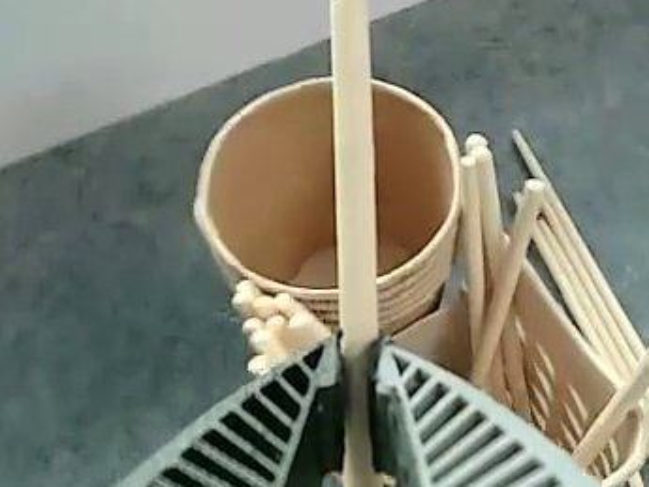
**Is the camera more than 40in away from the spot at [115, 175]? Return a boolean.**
false

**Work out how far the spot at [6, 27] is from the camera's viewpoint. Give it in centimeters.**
48.7cm

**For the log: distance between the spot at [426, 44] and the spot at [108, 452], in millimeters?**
326mm

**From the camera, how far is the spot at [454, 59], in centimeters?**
55.1cm

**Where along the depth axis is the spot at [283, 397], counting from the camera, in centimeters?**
12.3cm

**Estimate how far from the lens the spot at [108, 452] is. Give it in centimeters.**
41.1cm

